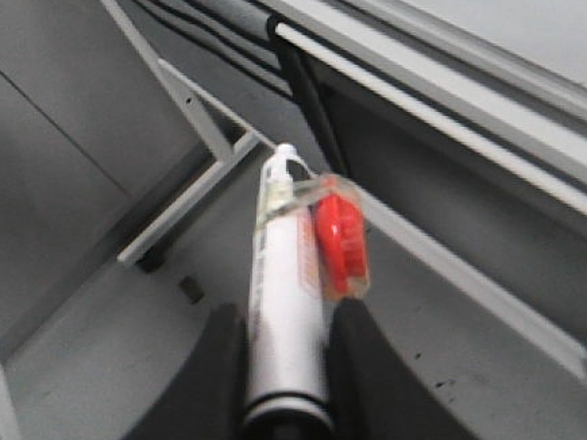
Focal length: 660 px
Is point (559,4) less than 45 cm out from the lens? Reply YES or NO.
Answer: YES
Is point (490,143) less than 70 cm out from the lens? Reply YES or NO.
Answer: YES
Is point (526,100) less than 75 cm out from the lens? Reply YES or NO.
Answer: YES
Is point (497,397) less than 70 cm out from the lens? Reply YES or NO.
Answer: NO
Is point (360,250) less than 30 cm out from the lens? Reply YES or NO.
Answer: YES
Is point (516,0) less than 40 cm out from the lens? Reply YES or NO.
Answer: YES
